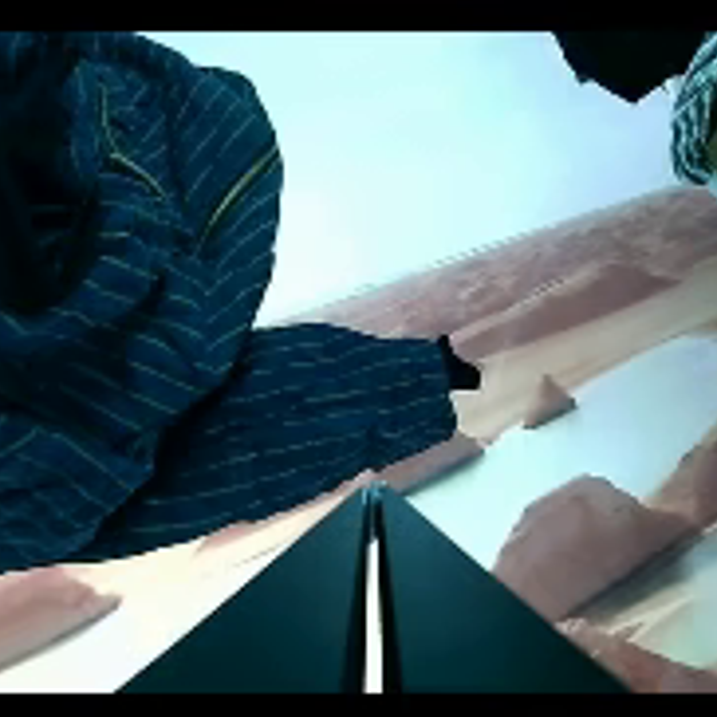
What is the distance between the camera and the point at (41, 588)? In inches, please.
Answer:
Estimated at 22.6 in.
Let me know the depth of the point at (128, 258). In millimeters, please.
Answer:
Maybe 475 mm.
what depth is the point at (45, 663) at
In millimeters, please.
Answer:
The point at (45, 663) sits about 554 mm away.
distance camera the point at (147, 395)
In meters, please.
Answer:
Maybe 0.520 m.
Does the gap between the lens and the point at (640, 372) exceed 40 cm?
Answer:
yes
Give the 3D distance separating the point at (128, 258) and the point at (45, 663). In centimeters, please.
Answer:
I get 25.4 cm.
